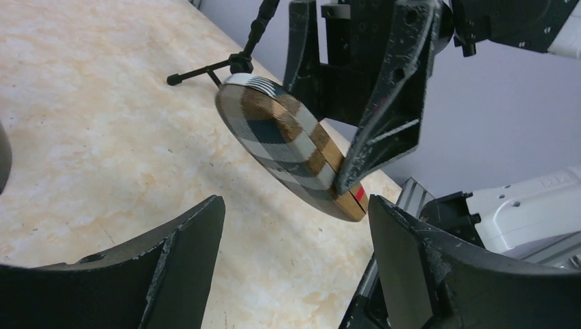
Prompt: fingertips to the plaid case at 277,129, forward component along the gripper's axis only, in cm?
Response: 2.9 centimetres from the fingertips.

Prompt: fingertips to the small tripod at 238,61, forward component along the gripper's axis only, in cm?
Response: 34.9 centimetres from the fingertips.

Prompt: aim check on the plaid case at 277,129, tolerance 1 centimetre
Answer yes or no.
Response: no

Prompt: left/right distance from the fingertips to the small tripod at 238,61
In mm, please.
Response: Approximately 91 millimetres left.

